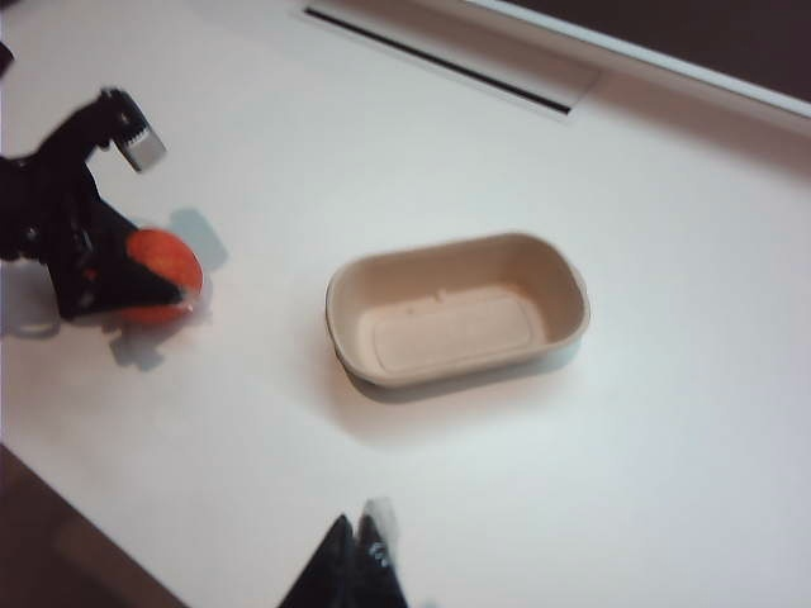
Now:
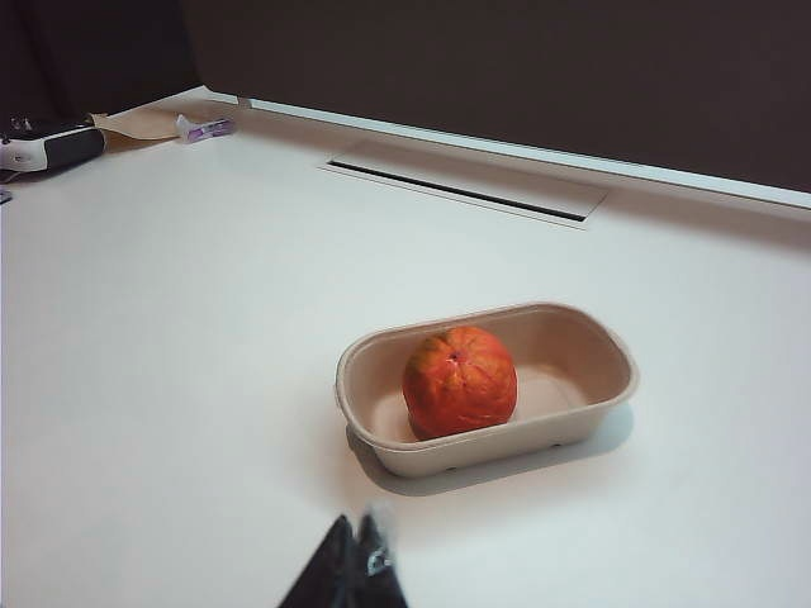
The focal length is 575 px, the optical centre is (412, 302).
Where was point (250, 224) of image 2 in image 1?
[224, 94]
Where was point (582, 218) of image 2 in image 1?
[567, 109]
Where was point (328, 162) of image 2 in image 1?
[304, 10]
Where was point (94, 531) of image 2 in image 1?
[121, 429]
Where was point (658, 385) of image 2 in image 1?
[608, 308]
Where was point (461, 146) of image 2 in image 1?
out of view
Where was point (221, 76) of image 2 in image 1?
out of view
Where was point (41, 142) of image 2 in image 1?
out of view
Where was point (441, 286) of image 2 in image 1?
[422, 188]
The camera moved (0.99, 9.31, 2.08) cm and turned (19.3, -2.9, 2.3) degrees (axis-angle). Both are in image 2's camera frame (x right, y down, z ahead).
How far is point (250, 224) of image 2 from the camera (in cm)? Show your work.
Match in image 1: (224, 94)
Lens distortion: small
Without the rotation = (224, 94) rotated by (-19.3, 2.9, -2.3) degrees = (262, 304)
Parallax in y = 304 − 224 = 80 px
Pixels from centre = 304 − 302 = 2 px
Depth = (focal length × move down − pixels from centre × move ahead) / parallax = (575 × 9.31 − 2 × 2.08) / 80 = (5353.25 − 4.16) / 80 = 5349.09 / 80 = 66.9 cm
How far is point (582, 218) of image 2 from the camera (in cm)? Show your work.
Match in image 1: (567, 109)
Lens distortion: small
Without the rotation = (567, 109) rotated by (-19.3, 2.9, -2.3) degrees = (586, 302)
Parallax in y = 302 − 218 = 84 px
Pixels from centre = 302 − 302 = 0 px
Depth = (focal length × move down − pixels from centre × move ahead) / parallax = (575 × 9.31 − 0 × 2.08) / 84 = (5353.25 − 0) / 84 = 5353.25 / 84 = 63.7 cm
